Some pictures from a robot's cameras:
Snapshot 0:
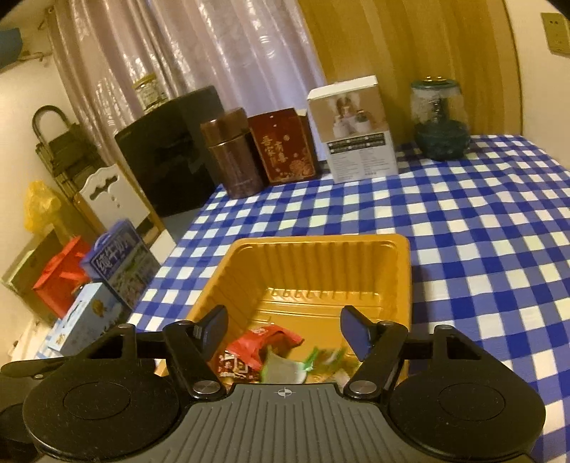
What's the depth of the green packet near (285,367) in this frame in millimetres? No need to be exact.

237

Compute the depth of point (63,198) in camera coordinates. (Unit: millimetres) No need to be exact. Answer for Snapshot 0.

1411

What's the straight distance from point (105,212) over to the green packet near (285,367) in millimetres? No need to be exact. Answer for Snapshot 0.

1306

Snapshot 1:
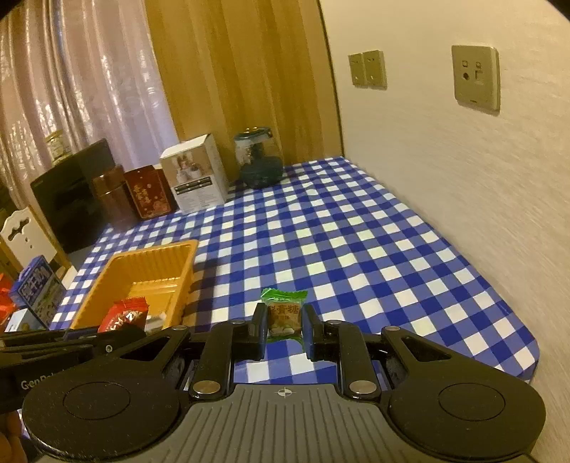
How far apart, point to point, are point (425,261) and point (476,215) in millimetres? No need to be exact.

116

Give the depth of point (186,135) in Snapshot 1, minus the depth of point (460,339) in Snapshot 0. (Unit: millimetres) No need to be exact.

654

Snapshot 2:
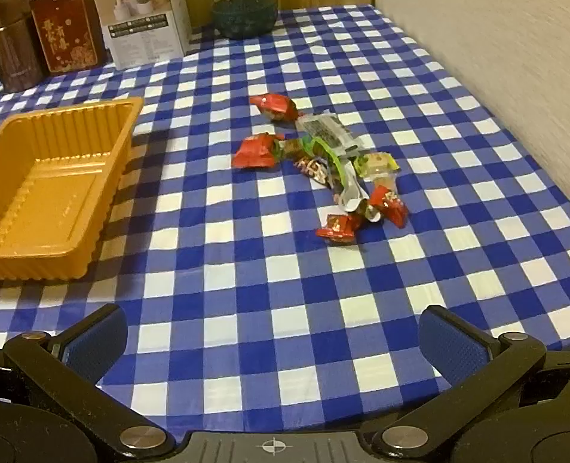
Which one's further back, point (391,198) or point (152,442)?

point (391,198)

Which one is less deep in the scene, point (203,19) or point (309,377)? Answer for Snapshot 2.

point (309,377)

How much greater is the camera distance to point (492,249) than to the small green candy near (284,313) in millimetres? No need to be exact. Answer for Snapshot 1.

170

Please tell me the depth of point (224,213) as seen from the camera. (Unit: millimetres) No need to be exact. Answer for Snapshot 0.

569

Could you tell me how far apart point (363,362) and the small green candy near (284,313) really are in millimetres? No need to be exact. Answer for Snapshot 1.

71

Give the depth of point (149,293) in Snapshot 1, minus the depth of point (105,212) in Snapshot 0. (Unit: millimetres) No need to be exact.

-657

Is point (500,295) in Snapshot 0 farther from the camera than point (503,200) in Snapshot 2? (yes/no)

no

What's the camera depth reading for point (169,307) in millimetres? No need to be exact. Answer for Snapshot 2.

363

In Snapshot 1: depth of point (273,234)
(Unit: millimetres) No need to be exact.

549

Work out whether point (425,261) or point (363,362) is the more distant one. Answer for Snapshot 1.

point (425,261)

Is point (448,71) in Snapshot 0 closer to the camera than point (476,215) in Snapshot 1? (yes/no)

no

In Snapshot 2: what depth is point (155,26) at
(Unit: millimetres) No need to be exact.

691

